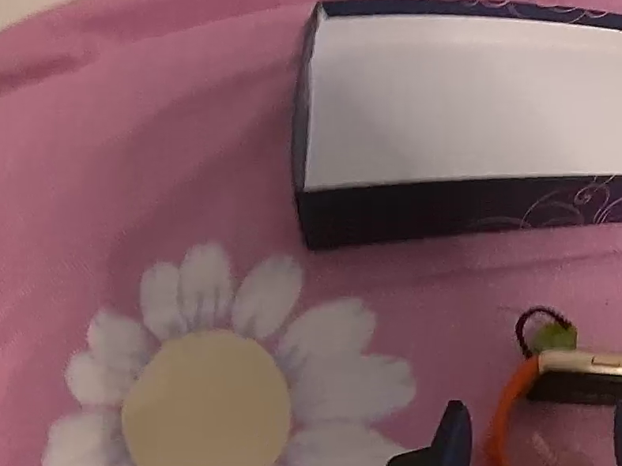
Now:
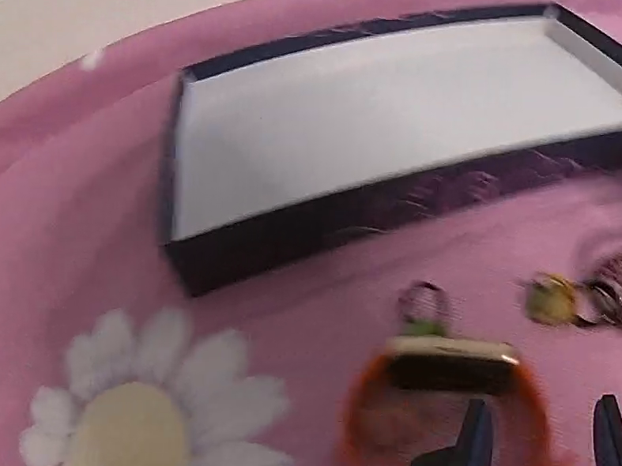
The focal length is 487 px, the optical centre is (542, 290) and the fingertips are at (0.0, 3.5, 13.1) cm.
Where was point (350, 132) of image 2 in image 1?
[494, 114]
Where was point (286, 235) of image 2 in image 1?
[429, 210]
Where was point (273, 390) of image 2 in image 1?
[397, 375]
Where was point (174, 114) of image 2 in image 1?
[305, 48]
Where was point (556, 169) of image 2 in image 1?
out of view
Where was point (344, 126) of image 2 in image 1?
[487, 108]
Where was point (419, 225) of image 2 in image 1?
[564, 230]
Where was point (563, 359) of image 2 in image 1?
out of view
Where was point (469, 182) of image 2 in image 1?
out of view
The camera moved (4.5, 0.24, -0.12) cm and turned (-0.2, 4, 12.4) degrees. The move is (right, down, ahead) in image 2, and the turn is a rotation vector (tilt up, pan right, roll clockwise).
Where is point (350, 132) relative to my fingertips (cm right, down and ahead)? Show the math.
In image 1: (494, 114)
Lens distortion: too large to triangulate
Estimated depth ≈ 24.7 cm
Right of the camera ≈ -10.7 cm
Down from the camera ≈ -8.8 cm
From the fingertips = (right, down, depth) − fingertips = (-10.7, -8.8, 24.7) − (0.0, 3.5, 13.1) = (-10.7, -12.3, 11.6) cm
Between the fingers? no
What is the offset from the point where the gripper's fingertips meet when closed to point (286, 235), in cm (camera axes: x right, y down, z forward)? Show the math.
In image 1: (429, 210)
Lens distortion: too large to triangulate
Estimated depth ≈ 17.6 cm
Right of the camera ≈ -10.3 cm
Down from the camera ≈ -2.2 cm
From the fingertips = (right, down, depth) − fingertips = (-10.3, -2.2, 17.6) − (0.0, 3.5, 13.1) = (-10.3, -5.7, 4.5) cm
Between the fingers? no
